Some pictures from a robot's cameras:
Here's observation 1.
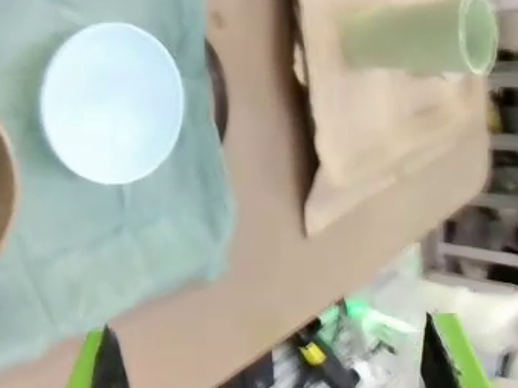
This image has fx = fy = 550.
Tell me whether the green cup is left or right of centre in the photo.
right

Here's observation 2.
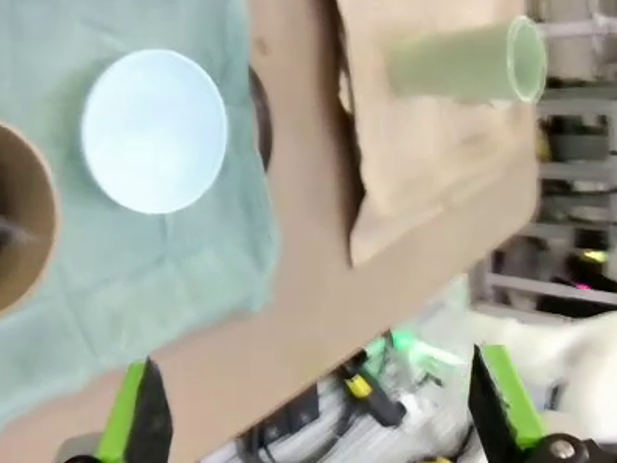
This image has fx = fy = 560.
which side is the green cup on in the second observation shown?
right

